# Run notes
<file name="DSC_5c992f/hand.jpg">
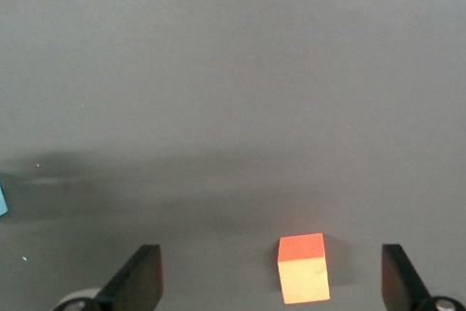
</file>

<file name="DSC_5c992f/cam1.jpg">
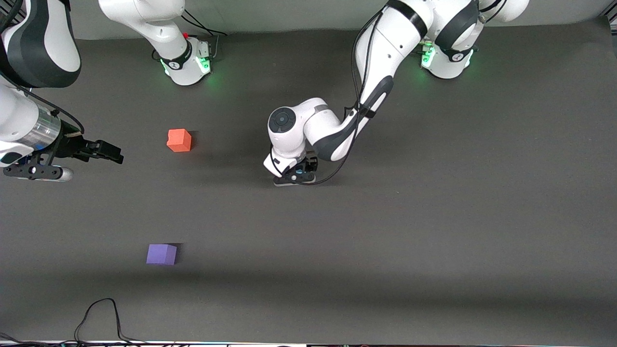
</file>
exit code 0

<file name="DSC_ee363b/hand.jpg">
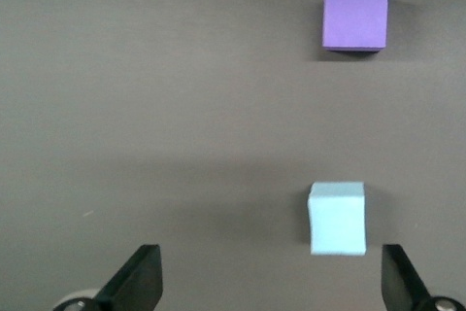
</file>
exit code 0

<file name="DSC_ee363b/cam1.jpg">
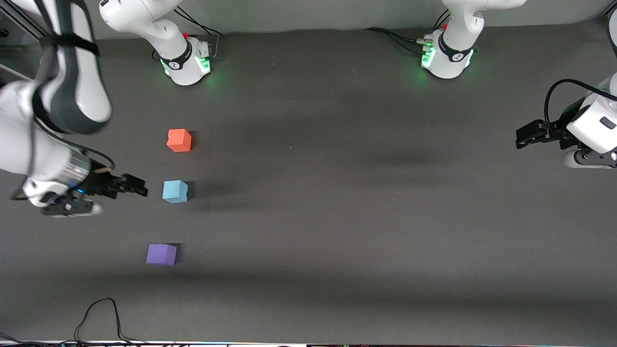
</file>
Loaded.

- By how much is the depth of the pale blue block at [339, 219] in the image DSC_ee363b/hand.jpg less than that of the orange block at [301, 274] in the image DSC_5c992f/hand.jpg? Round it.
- 9 cm
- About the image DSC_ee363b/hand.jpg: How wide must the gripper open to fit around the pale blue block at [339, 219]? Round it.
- 6 cm
